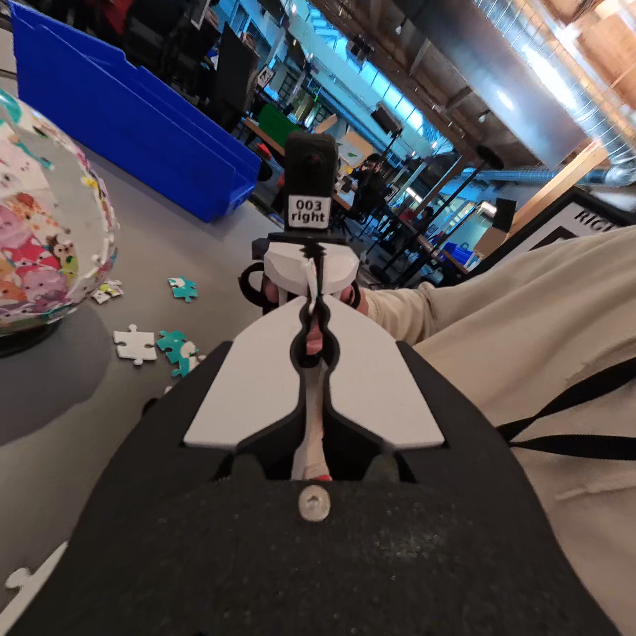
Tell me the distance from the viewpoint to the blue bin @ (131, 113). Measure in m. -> approx. 0.347 m
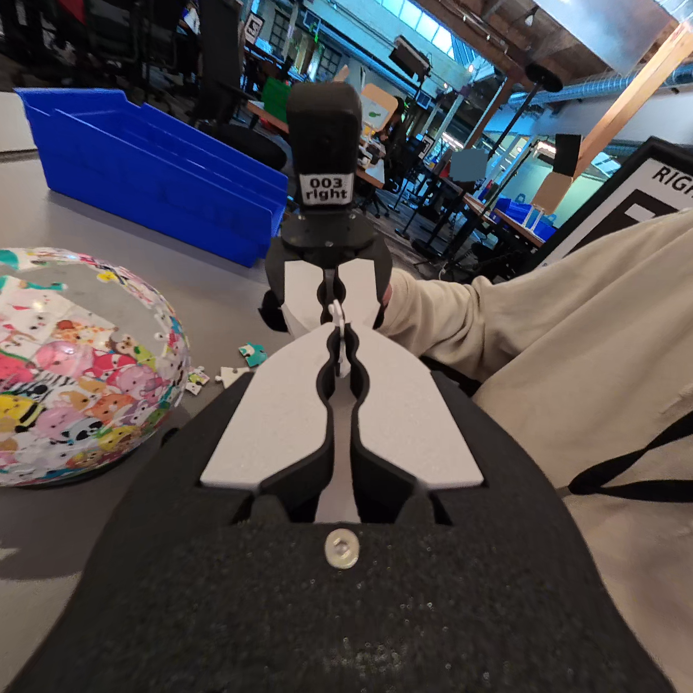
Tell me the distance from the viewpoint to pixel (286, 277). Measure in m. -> approx. 0.197 m
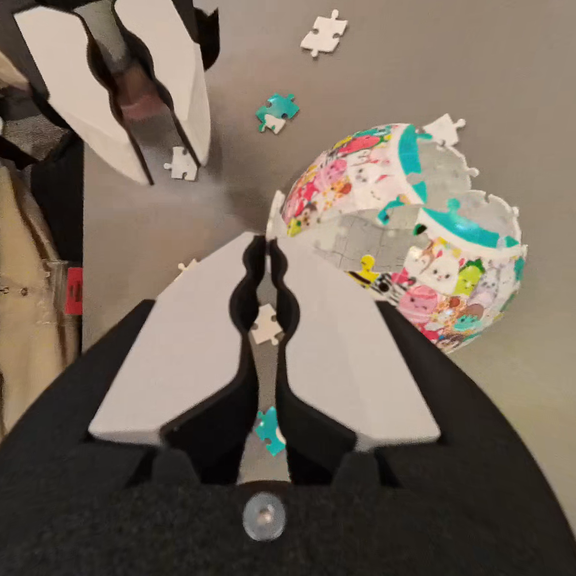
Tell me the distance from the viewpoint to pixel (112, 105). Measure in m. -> approx. 0.153 m
